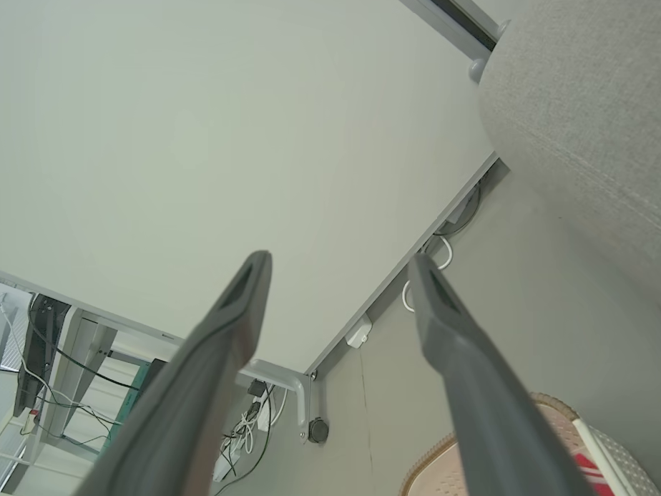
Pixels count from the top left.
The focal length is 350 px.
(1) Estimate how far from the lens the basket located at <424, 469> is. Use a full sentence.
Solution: The basket located at <424, 469> lies at roughly 18 inches from the camera.
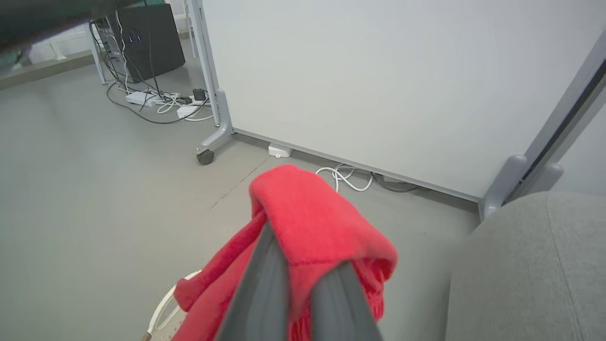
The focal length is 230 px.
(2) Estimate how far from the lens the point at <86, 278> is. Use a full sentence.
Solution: The point at <86, 278> lies at roughly 22 inches from the camera.
